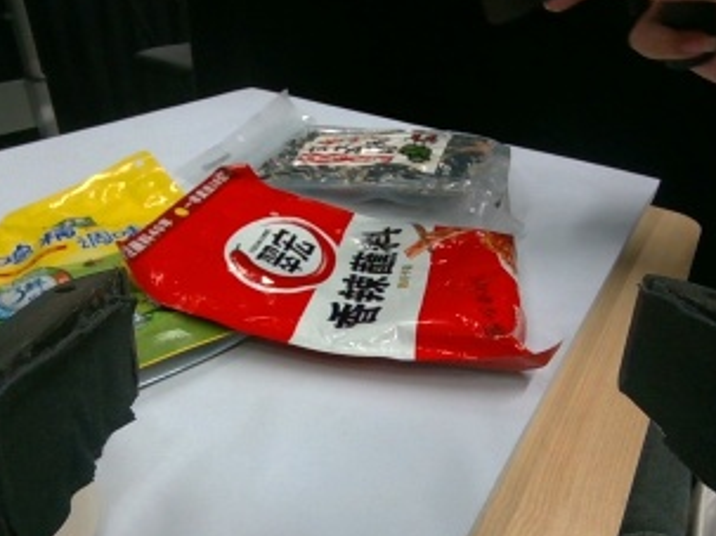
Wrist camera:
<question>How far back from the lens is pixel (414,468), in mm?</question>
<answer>198 mm</answer>
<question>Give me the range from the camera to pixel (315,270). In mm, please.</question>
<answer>291 mm</answer>
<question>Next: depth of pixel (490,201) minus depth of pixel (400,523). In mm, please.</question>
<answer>175 mm</answer>
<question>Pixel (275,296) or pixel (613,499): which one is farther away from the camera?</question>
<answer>pixel (275,296)</answer>
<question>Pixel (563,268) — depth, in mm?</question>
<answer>334 mm</answer>
